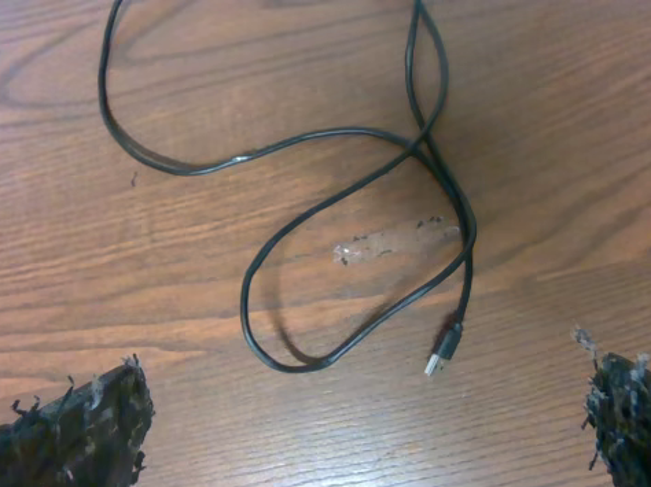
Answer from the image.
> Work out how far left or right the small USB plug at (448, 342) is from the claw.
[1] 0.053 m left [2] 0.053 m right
[2] 0.053 m right
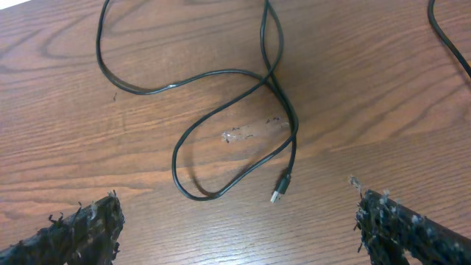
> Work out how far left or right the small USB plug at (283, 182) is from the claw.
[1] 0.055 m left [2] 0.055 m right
[2] 0.055 m right
